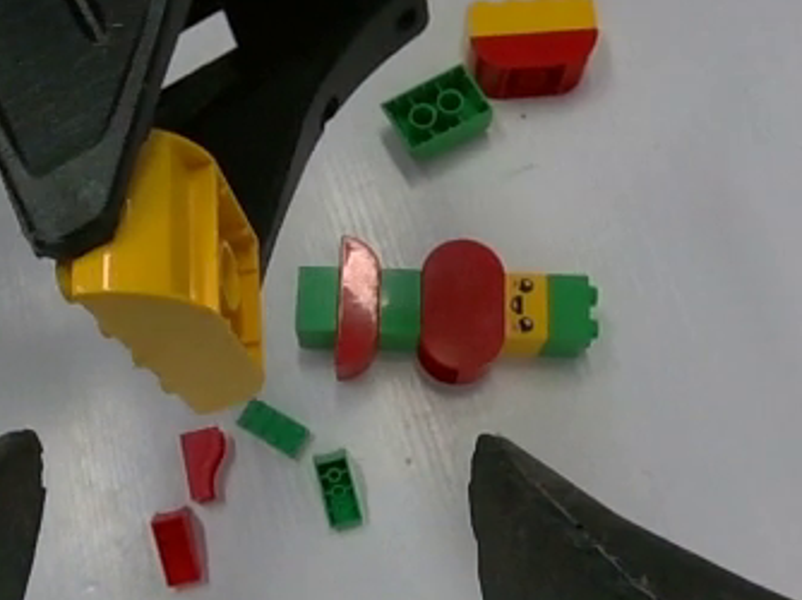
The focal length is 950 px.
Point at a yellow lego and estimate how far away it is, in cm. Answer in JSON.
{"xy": [174, 289], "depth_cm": 15.0}
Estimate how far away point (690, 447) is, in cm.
43.8
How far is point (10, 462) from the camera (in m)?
0.13
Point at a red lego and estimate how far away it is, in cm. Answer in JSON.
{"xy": [178, 534], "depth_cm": 43.4}
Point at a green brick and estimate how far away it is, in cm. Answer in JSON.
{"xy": [445, 114], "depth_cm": 47.2}
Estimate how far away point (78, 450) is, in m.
0.46
